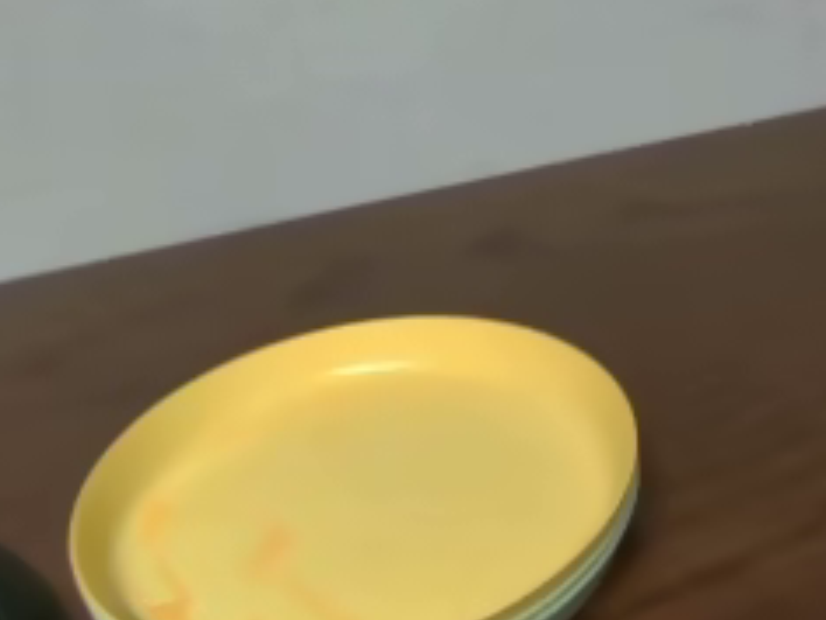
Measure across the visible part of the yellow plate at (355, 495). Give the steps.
True size ≈ 18.6 cm
Edges: (76, 567), (636, 427)
Apparent size = √((636 − 76)² + (567 − 427)²) = 577 px
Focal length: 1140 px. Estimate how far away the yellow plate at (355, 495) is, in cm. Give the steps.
Distance from the camera = focal length × true size / apparent size = 1140 × 18.6 / 577 = 36.7 cm
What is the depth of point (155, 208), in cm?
60.9
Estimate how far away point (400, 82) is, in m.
0.60
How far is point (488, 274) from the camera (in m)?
0.54
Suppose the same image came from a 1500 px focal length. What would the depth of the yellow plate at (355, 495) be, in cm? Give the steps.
Distance from the camera = focal length × true size / apparent size = 1500 × 18.6 / 577 = 48.4 cm
